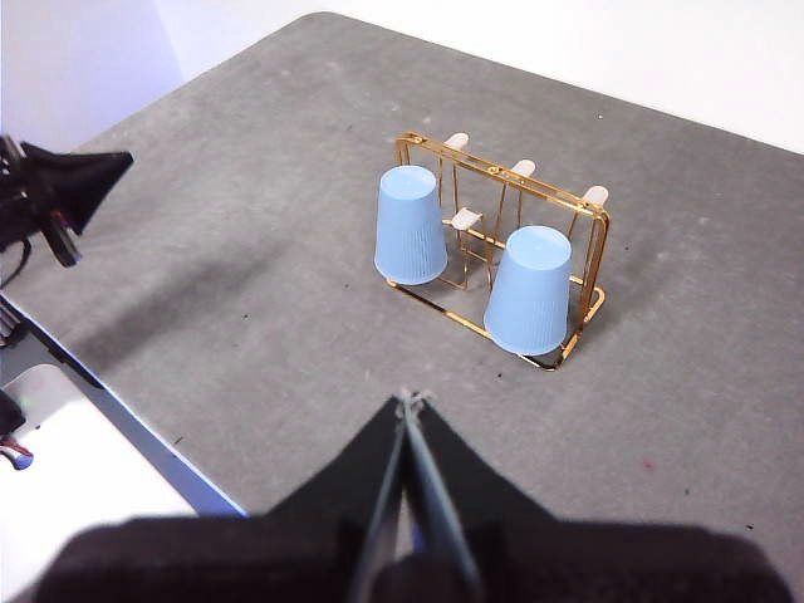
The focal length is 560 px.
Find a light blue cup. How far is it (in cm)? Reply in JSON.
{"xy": [529, 302], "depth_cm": 49.5}
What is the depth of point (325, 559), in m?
0.05
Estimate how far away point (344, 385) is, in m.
0.58
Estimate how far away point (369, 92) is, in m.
0.92
